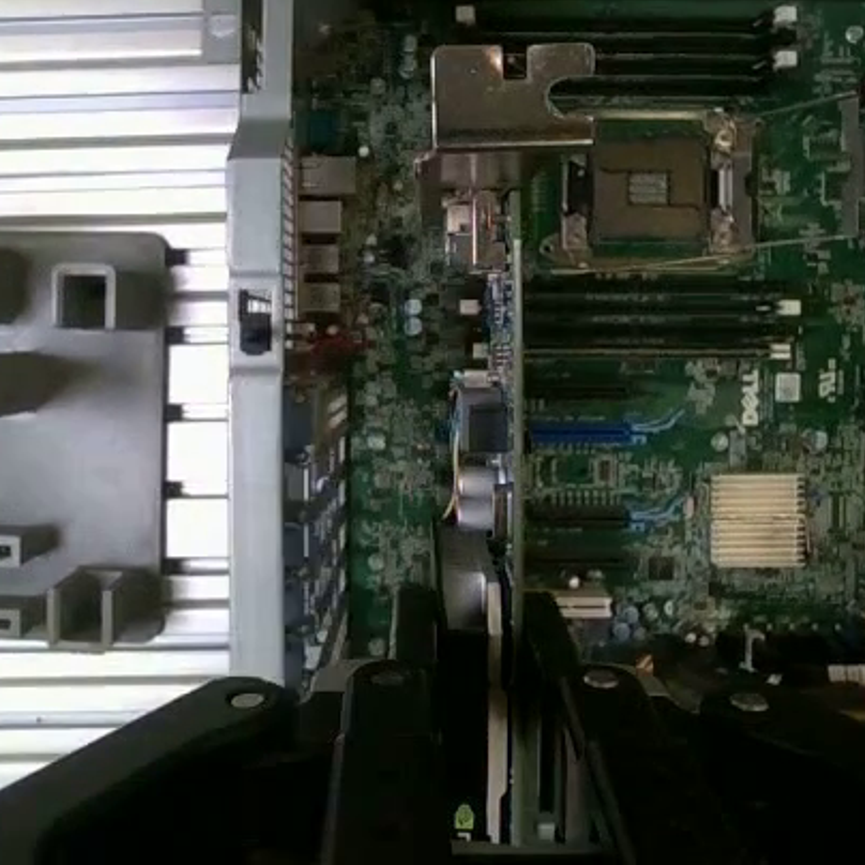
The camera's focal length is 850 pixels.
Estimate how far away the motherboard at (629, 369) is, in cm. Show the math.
Physical span ≈ 30.3 cm
Opposite edges: (613, 2), (641, 644)
Apparent span = sqrt((641 - 613)^2 + (644 - 2)^2) = 643 px
Distance = focal length * physical span / apparent span = 850 * 30.3 / 643 = 40.1 cm
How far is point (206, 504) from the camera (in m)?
0.430
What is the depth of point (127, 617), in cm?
40.2
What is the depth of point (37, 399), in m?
0.425
